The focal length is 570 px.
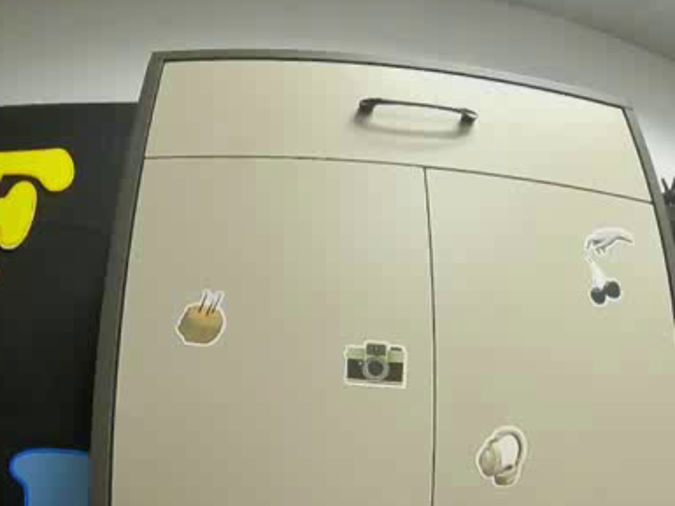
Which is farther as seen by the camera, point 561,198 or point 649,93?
point 649,93

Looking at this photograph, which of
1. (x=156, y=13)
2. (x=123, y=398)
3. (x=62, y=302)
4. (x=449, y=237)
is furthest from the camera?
(x=156, y=13)

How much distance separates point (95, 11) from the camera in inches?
50.88

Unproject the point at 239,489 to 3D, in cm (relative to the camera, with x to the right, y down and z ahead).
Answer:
(-7.1, 19.3, 36.8)

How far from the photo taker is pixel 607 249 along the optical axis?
0.493 meters

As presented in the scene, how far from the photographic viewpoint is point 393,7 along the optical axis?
1.469 meters

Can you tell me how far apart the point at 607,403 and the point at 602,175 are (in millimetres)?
261

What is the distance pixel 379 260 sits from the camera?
45.9 centimetres

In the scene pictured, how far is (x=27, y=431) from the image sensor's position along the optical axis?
70.8 cm

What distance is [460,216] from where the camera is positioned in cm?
48.7

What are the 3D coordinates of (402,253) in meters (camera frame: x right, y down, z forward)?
(0.053, -0.001, 0.464)

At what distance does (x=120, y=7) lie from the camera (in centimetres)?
130.8

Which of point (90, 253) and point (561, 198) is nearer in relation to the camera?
point (561, 198)

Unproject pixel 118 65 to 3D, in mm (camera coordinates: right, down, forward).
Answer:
(-494, -544, 1222)

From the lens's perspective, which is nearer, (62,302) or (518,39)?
(62,302)

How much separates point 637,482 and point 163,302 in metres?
0.444

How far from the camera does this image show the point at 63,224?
2.843 ft

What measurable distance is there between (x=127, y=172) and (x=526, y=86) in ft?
1.408

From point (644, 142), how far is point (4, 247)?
93.5cm

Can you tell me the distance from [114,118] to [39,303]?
43.3 cm

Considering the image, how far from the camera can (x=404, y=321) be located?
43.8 centimetres

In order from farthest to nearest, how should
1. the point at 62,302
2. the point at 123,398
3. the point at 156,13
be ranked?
the point at 156,13 > the point at 62,302 > the point at 123,398

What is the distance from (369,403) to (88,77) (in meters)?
1.167
